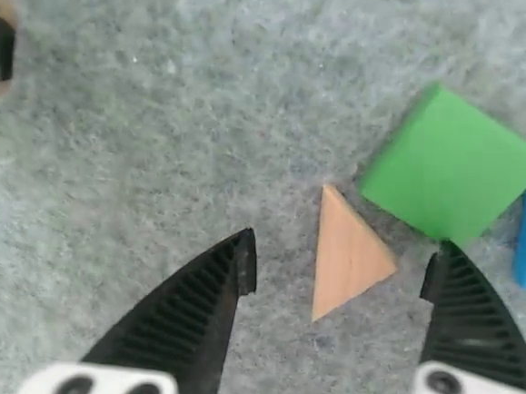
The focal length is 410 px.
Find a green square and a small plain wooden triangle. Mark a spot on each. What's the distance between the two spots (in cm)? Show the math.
Green square: at (451, 163), depth ≈ 11.1 cm
Small plain wooden triangle: at (347, 253), depth ≈ 12.7 cm
Gap across the image ≈ 3.8 cm
Depth gap = 12.7 - 11.1 = 1.6 cm
Total distance = sqrt(gap across the image^2 + depth gap^2) = sqrt(3.8^2 + 1.6^2) = 4.1 cm
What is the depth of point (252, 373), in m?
0.156
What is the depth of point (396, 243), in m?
0.129
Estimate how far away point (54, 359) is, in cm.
16.6
